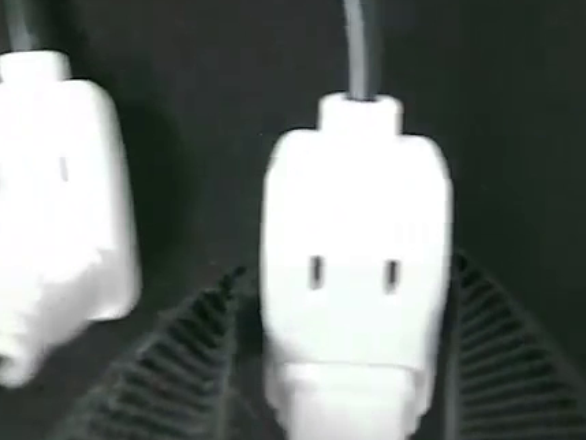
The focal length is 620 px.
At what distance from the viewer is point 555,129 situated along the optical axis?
15.2cm

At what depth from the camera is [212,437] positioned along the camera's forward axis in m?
0.09

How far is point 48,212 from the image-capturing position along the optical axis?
5.51 inches

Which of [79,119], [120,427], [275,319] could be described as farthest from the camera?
[79,119]

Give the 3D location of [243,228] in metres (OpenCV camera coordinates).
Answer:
(-0.012, 0.002, 0.159)

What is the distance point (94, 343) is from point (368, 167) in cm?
10.4

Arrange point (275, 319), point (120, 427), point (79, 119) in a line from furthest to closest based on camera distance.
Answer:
point (79, 119), point (275, 319), point (120, 427)

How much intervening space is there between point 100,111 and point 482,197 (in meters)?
0.09

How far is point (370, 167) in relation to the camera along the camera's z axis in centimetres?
10.5

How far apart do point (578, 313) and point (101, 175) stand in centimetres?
12.1

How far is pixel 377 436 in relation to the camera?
0.353 feet

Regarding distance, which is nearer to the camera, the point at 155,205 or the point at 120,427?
the point at 120,427

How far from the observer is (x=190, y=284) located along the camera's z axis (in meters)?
0.16

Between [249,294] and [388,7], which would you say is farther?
[388,7]

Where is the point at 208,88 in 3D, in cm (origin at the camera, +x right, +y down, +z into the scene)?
(-2.1, -3.3, 15.4)

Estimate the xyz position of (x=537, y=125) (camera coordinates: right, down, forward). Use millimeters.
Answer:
(62, -24, 152)

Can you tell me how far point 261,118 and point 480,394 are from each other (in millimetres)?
89

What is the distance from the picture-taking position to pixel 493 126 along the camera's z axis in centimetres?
15.1

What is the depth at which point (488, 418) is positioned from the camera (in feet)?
0.29

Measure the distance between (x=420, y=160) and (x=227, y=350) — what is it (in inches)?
1.78

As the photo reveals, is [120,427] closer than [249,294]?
Yes

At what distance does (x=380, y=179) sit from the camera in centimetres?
10.5
